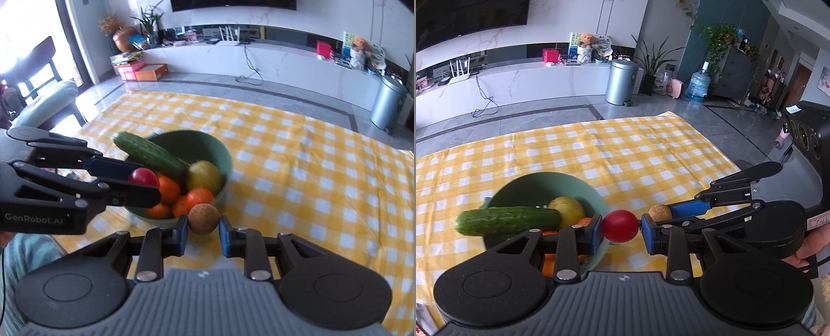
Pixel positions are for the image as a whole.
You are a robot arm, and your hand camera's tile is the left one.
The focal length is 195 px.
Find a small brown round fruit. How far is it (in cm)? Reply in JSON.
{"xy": [204, 219], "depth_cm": 13.8}
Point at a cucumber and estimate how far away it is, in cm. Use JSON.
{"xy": [150, 155], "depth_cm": 30.8}
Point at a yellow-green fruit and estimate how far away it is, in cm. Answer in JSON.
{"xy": [204, 176], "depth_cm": 31.4}
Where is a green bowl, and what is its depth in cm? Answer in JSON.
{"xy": [223, 152], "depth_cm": 33.5}
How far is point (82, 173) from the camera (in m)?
0.430
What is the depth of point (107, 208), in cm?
37.1
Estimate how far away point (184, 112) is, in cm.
56.4
